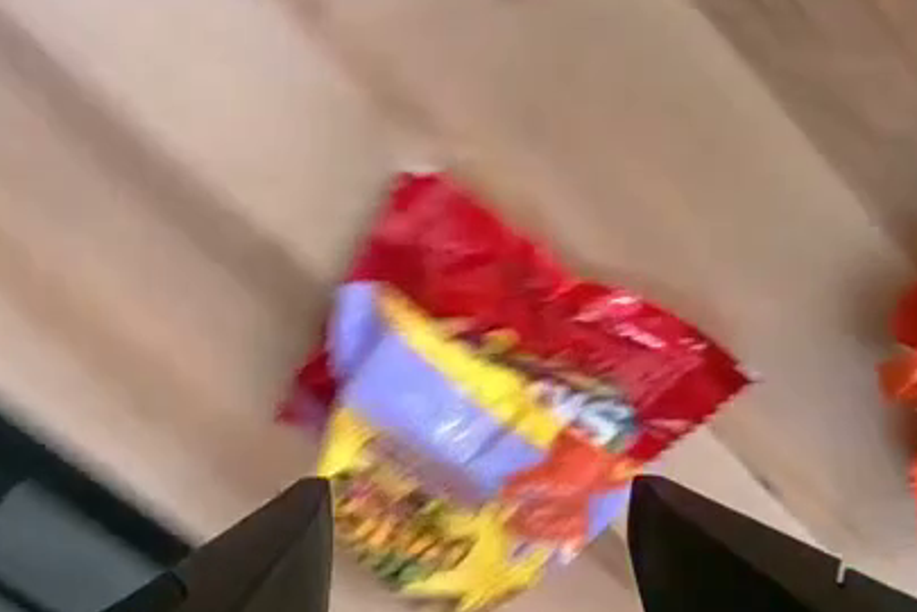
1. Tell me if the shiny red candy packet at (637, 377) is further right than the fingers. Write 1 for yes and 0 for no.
1
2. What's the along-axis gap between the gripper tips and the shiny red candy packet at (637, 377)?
4.5 cm
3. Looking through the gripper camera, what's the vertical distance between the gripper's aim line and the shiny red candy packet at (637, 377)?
0.4 cm up
